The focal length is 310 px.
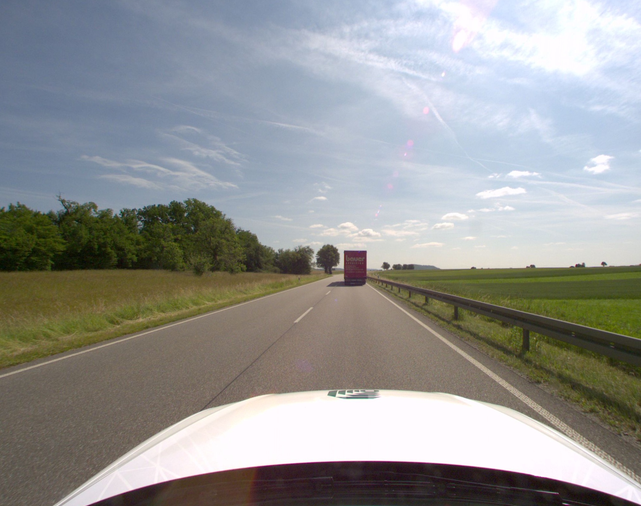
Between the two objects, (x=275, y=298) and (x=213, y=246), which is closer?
(x=275, y=298)

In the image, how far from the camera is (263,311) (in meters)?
12.5

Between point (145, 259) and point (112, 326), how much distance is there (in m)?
75.4

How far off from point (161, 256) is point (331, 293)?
202 feet

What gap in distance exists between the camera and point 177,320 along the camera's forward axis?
11016 mm

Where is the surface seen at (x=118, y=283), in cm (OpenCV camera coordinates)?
(-1670, 260, 2796)

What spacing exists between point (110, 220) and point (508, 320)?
273 feet

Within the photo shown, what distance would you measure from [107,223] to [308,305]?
7563cm

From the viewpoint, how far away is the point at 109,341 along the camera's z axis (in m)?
7.84

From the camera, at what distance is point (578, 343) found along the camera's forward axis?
3.91 meters

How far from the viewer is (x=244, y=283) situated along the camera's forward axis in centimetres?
3385

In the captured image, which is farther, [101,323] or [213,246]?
[213,246]

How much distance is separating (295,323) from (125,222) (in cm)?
8762

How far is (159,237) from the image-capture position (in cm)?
8250

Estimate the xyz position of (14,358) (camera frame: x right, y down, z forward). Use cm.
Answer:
(-571, 199, 641)

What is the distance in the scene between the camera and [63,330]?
959cm

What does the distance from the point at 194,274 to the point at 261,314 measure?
35.3 metres

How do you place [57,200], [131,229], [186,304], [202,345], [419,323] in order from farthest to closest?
[131,229] → [57,200] → [186,304] → [419,323] → [202,345]

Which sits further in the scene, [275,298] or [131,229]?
[131,229]

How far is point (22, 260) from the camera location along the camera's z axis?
176 ft

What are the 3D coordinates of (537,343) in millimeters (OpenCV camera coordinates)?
(4528, 1860, 6061)

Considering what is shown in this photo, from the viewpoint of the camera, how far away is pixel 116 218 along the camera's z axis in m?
72.7

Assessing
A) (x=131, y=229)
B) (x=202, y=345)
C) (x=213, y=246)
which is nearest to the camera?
(x=202, y=345)
